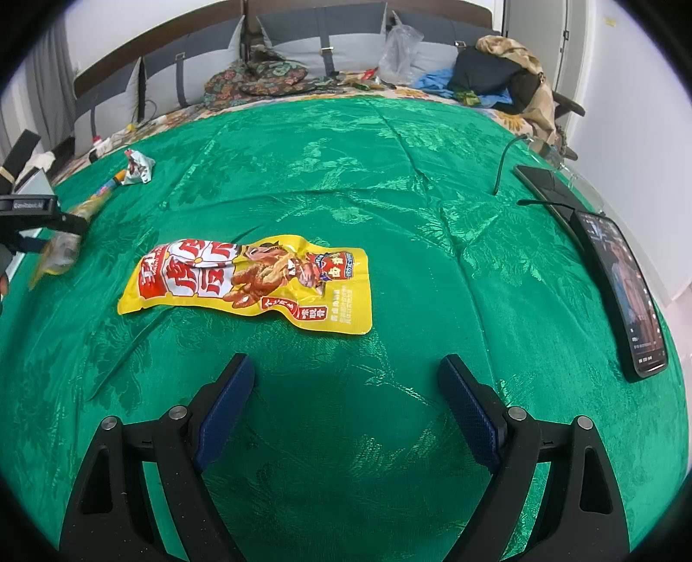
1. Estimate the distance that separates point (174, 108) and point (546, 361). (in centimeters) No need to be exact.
146 cm
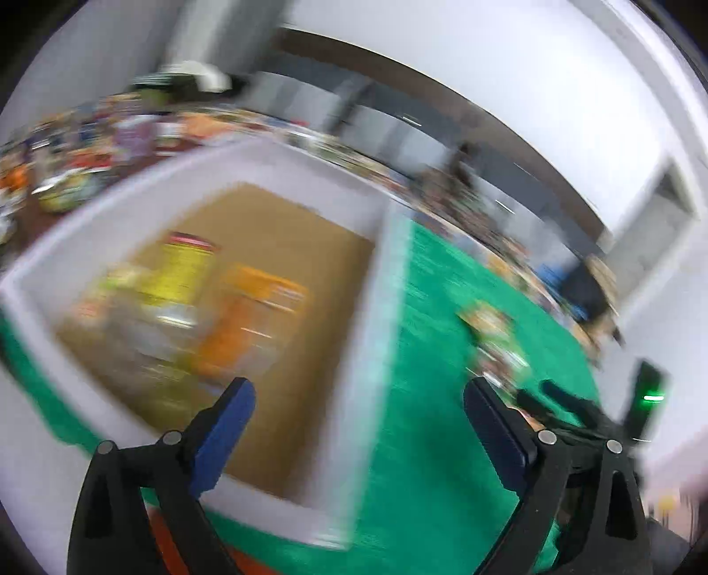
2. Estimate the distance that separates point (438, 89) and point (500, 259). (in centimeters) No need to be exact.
100 cm
